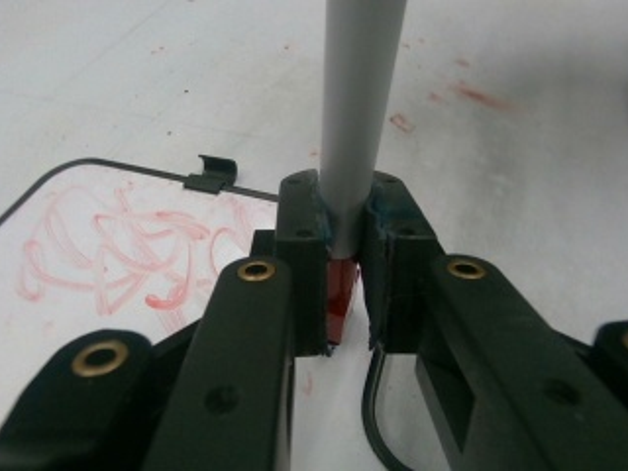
**Question:** What is the distance between the camera and the surface at (424, 40)?
**Answer:** Roughly 259 mm.

**Question:** What depth would a depth sensor at the camera report for the surface at (456, 67)?
**Answer:** Roughly 237 mm.

**Question:** Guess how far the surface at (446, 57) is from the lens.
**Answer:** Roughly 244 mm.

**Question:** Please determine how far apart the surface at (34, 193) and the surface at (456, 67) are.
**Answer:** Roughly 221 mm.

**Question:** Between the surface at (175, 120) and the surface at (446, 57), how far is it?
**Answer:** Roughly 155 mm.

**Question:** How long would a straight line from the surface at (593, 159) to the surface at (562, 293) be?
**Answer:** Roughly 77 mm.

**Question:** The surface at (593, 159): more than 340 mm from the lens or not? Write 1 for yes and 0 for no.
**Answer:** 0

